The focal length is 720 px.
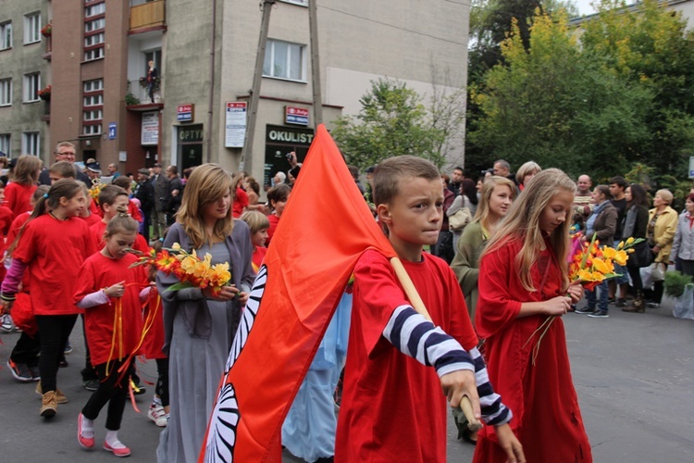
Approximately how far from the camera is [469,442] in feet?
19.0

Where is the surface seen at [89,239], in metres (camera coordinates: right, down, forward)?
(-2.34, 0.07, 6.50)

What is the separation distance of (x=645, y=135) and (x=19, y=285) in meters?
23.0

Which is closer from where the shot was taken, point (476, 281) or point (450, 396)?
point (450, 396)

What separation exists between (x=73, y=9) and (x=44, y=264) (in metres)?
28.4

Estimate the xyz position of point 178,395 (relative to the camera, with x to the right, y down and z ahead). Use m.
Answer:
(-1.06, 1.03, 4.48)

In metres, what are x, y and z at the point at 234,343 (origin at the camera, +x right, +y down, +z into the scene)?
(-0.50, 0.50, 3.22)

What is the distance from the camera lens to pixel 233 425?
113 inches

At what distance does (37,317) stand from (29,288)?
0.42 meters

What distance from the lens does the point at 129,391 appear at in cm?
614

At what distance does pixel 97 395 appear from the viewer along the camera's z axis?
5.27 meters

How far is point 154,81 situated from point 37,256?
74.0 feet

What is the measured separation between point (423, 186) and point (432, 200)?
0.07 metres

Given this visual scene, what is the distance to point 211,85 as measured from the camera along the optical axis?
2486 centimetres

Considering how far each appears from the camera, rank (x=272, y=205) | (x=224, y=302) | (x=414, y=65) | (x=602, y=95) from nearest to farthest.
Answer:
1. (x=224, y=302)
2. (x=272, y=205)
3. (x=602, y=95)
4. (x=414, y=65)

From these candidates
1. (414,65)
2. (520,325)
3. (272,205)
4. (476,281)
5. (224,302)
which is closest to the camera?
(520,325)

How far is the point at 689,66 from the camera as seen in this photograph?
26.0 m

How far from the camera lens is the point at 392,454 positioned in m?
2.61

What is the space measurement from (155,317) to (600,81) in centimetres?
2281

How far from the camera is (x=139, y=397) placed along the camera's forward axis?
6809 mm

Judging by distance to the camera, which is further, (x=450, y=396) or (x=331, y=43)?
(x=331, y=43)

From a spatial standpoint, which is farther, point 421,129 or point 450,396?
point 421,129

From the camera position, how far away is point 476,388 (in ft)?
6.75
